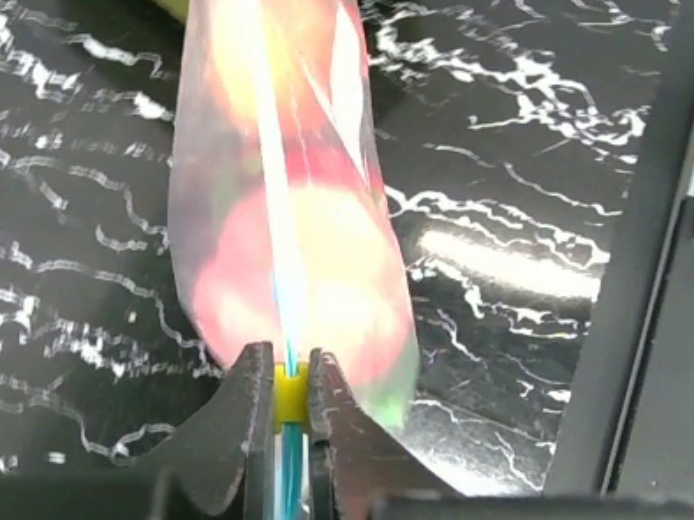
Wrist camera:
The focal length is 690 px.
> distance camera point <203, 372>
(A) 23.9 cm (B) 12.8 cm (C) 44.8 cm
C
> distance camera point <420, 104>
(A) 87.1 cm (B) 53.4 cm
B
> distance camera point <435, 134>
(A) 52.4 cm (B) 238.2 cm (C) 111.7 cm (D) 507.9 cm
A
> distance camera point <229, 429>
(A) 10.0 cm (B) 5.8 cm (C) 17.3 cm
A
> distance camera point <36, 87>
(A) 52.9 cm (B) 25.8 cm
A
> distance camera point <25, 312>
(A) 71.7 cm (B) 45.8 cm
B
